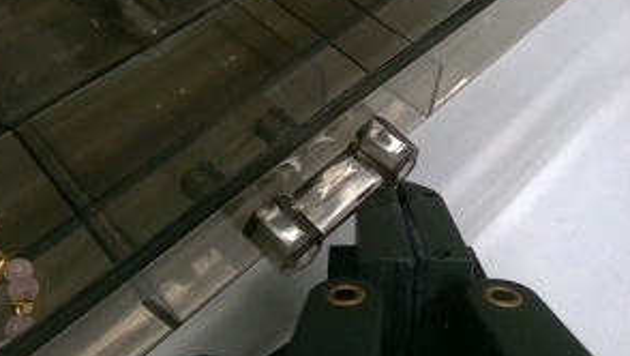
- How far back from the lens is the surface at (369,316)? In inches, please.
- roughly 2.6 inches
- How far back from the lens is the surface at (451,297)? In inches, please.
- roughly 3.0 inches
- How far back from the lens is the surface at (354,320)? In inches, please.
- roughly 2.5 inches
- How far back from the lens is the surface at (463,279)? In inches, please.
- roughly 3.0 inches
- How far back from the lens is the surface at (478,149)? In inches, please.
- roughly 6.1 inches
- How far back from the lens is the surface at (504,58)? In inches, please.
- roughly 6.9 inches
